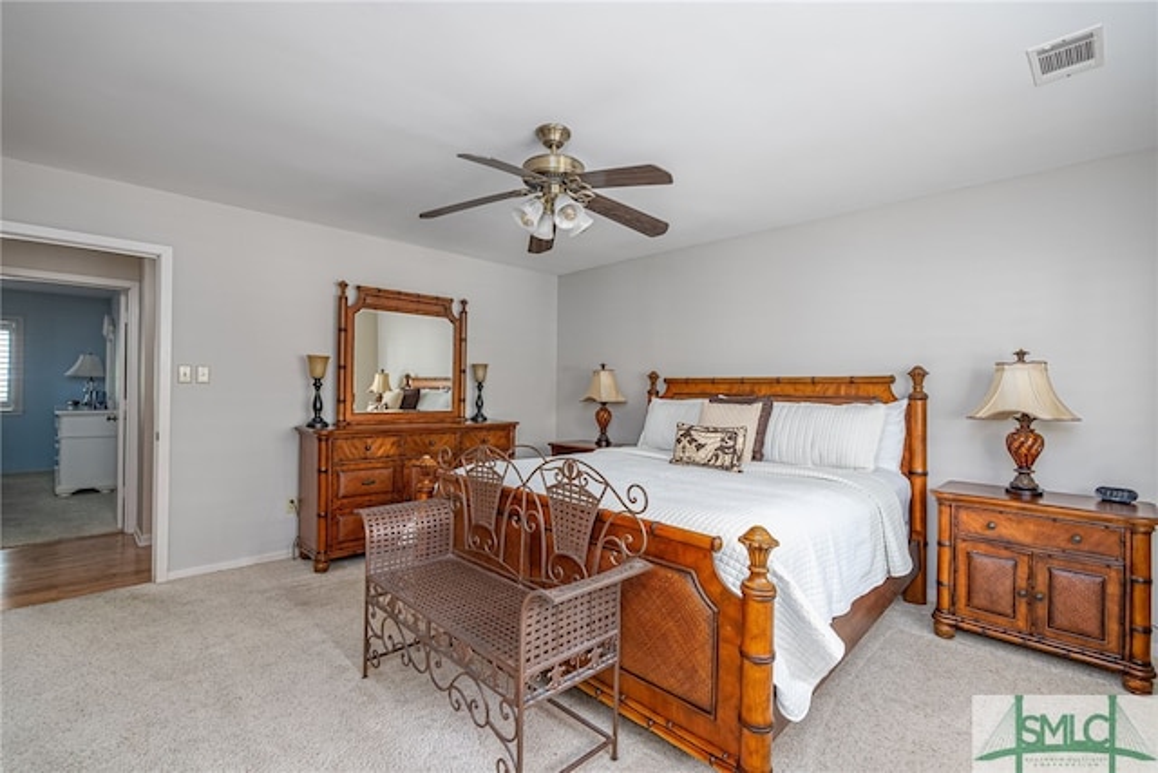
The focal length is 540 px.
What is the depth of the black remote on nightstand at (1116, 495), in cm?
249.4
